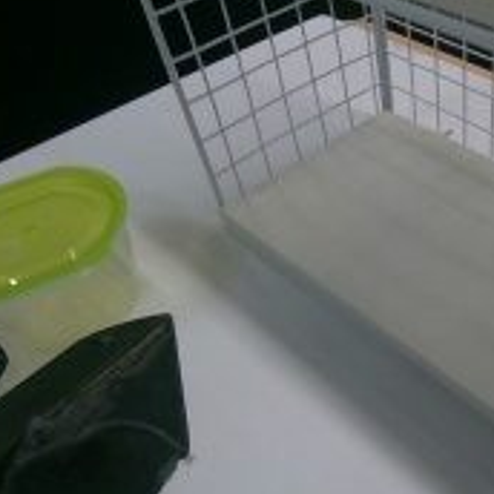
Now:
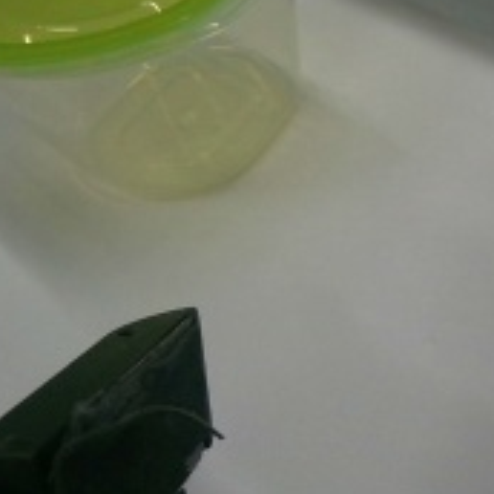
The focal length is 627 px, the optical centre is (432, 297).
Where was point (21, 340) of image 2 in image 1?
out of view
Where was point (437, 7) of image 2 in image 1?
[409, 436]
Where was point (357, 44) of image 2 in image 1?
[345, 470]
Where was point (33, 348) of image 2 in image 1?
out of view
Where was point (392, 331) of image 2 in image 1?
out of view
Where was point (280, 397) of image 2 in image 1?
out of view
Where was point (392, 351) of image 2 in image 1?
out of view
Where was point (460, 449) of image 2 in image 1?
out of view
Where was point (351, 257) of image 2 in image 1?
out of view
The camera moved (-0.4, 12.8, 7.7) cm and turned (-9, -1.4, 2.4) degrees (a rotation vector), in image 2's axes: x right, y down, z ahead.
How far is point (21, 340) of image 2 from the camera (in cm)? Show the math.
In image 1: out of view, so can't triangulate
Depth by eye ≈ 17.2 cm
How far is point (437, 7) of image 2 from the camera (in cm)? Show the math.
In image 1: (409, 436)
Lens distortion: small
With the camera's turn undone = (409, 436) rotated by (9, 1.4, -2.4) degrees = (428, 336)
Shift in y = 336 - 7 = 329 px
Pixels from centre = 336 - 297 = 39 px
Depth = (focal length × move down - pixels from centre × move ahead) / shift = (627 × 12.8 - 39 × 7.7) / 329 = (8025.6 - 300.3) / 329 = 7725.3 / 329 = 23.5 cm
